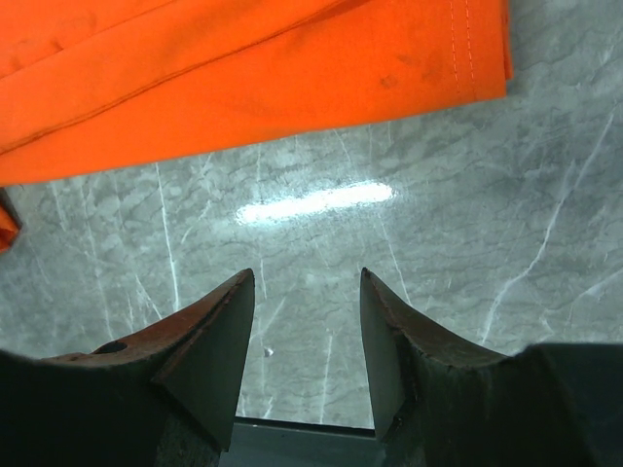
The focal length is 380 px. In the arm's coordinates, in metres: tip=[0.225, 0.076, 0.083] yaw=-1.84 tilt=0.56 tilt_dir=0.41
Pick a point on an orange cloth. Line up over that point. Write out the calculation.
Orange cloth: pixel (113, 83)
Where the gripper would land: (359, 210)
Offset right in the picture ≈ -0.146 m
Offset up in the picture ≈ 0.064 m
Picture right, in the arm's axes = (cos(yaw), sin(yaw)) = (cos(-1.84), sin(-1.84)) = (-0.266, -0.964)
Picture up, in the arm's axes = (-sin(yaw), cos(yaw)) = (0.964, -0.266)
Move = offset right × picture right + offset up × picture up = -0.146 × (-0.266, -0.964) + 0.064 × (0.964, -0.266) = (0.101, 0.124) m
New position = tip + move = (0.225, 0.076) + (0.101, 0.124) = (0.326, 0.200) m
Length of the move = √(0.101² + 0.124²) = 0.160 m
Lined up already (within 0.02 m)? 0.160 ≥ 0.02, so no
